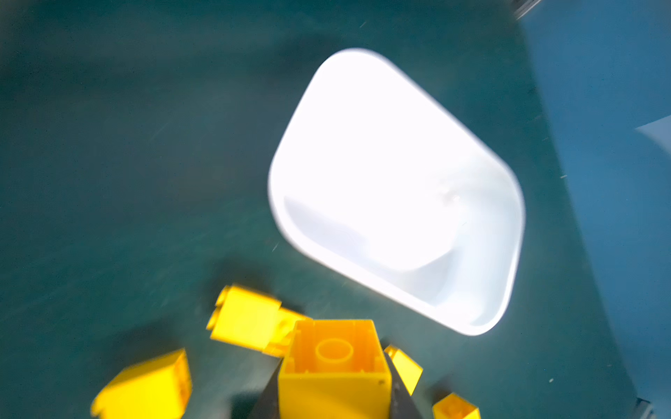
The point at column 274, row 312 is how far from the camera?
In this image, the depth of the point at column 274, row 312 is roughly 17.8 cm.

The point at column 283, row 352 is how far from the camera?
In this image, the depth of the point at column 283, row 352 is roughly 19.5 cm.

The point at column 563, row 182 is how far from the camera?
In this image, the depth of the point at column 563, row 182 is roughly 41.1 cm.

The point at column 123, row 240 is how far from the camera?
In this image, the depth of the point at column 123, row 240 is roughly 17.2 cm.

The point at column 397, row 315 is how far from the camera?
In this image, the depth of the point at column 397, row 315 is roughly 25.1 cm.

